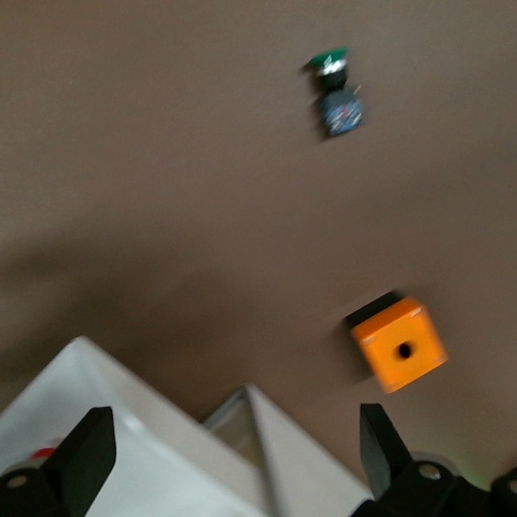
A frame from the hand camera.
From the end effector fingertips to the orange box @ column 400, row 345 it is 33.6 centimeters.
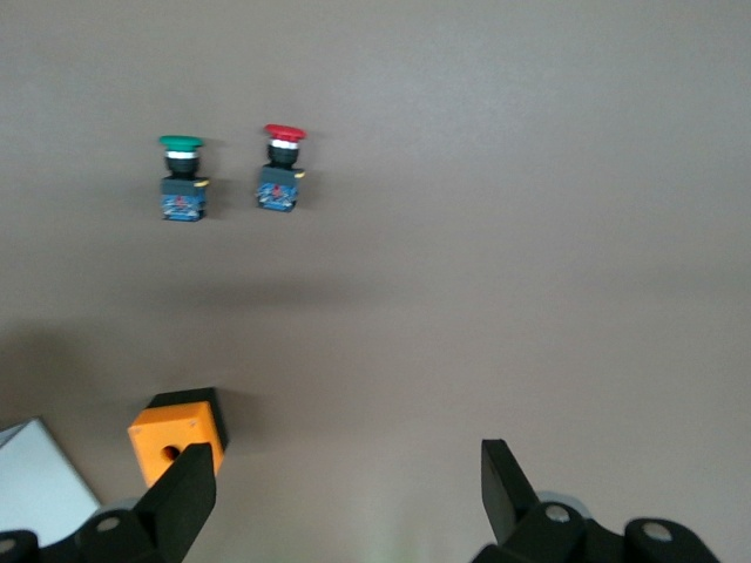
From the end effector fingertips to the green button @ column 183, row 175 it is 36.1 centimeters.
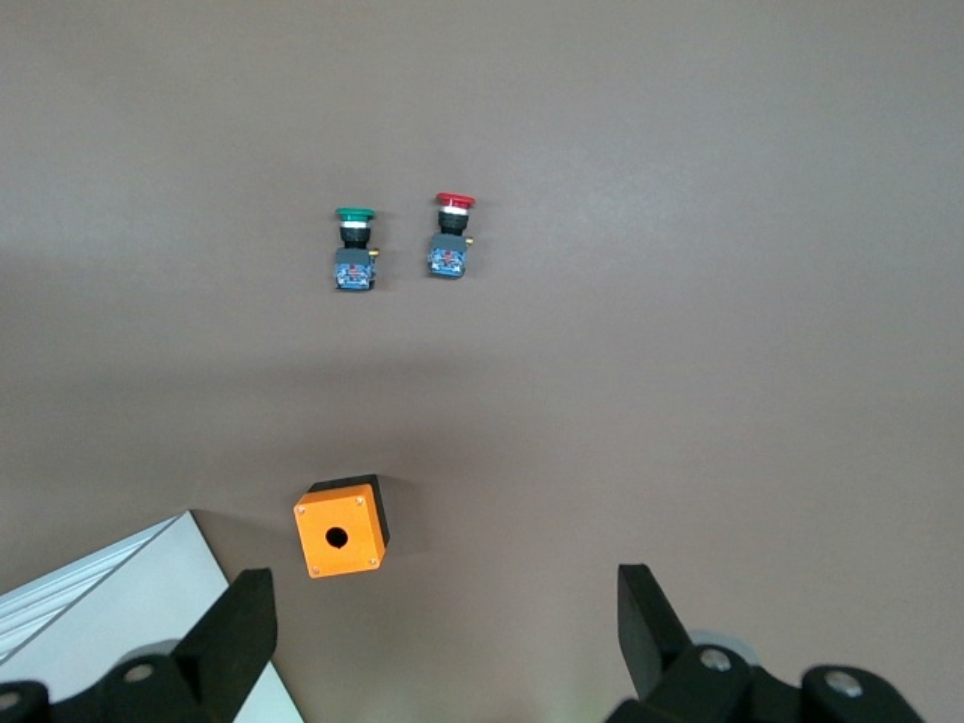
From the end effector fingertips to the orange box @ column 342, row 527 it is 44.2 centimeters.
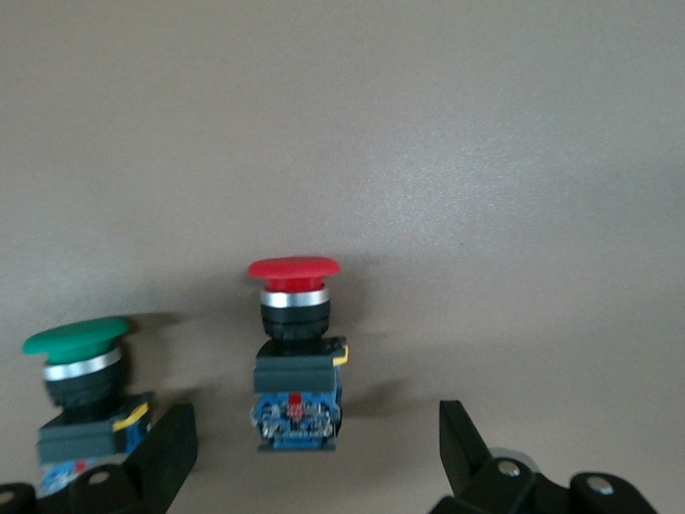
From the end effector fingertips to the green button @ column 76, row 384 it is 10.4 centimeters.
